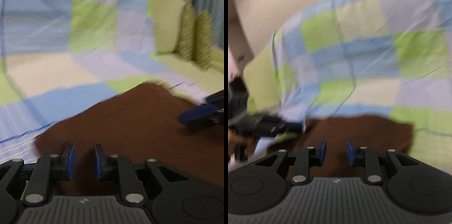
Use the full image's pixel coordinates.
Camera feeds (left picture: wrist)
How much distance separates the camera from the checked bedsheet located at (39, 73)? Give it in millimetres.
325 millimetres
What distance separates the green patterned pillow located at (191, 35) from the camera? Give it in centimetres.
88.9 centimetres
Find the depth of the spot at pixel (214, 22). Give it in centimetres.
119.1 centimetres
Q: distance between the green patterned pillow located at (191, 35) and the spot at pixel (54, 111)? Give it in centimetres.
98.2 centimetres
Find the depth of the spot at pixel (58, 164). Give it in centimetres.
9.5 centimetres
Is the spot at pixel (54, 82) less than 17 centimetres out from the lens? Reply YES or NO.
NO
